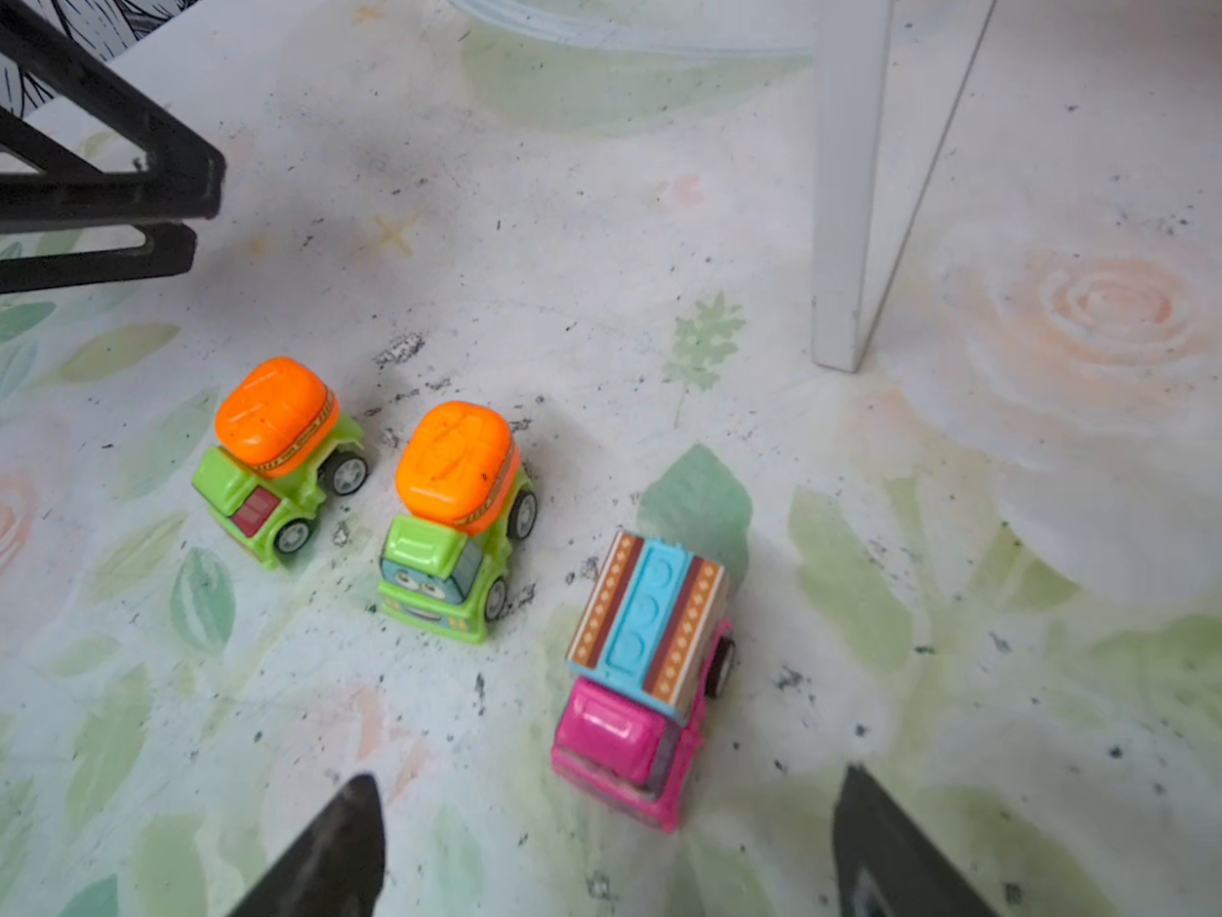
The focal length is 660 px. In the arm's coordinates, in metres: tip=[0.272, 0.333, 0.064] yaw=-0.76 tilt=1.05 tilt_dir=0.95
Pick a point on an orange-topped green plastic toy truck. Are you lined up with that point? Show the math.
Orange-topped green plastic toy truck: pixel (290, 455)
Spot straight below the gripper: (656, 830)
Offset right in the picture ~ -0.095 m
Offset up in the picture ~ 0.085 m
Picture right, in the arm's axes = (cos(yaw), sin(yaw)) = (cos(-0.76), sin(-0.76)) = (0.725, -0.689)
Picture up, in the arm's axes = (-sin(yaw), cos(yaw)) = (0.689, 0.725)
Move = offset right * picture right + offset up * picture up = -0.095 * (0.725, -0.689) + 0.085 * (0.689, 0.725) = (-0.010, 0.127) m
Target = tip + move = (0.272, 0.333) + (-0.010, 0.127) = (0.262, 0.460) m
Length of the move = sqrt((-0.010)**2 + 0.127**2) = 0.127 m
Lined up (within 0.02 m)? 0.127 >= 0.02, so no
